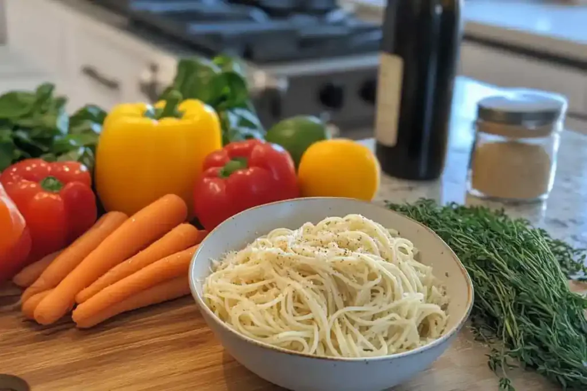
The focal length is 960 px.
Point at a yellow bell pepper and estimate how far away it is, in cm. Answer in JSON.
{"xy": [153, 151], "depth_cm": 70.0}
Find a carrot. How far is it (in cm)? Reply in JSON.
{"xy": [113, 252], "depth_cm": 63.7}
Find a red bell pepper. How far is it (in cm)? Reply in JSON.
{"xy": [243, 180], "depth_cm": 67.7}
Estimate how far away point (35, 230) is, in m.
0.641
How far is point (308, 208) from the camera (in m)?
0.643
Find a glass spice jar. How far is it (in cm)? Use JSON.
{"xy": [516, 145], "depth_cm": 76.4}
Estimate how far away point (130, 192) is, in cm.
70.2
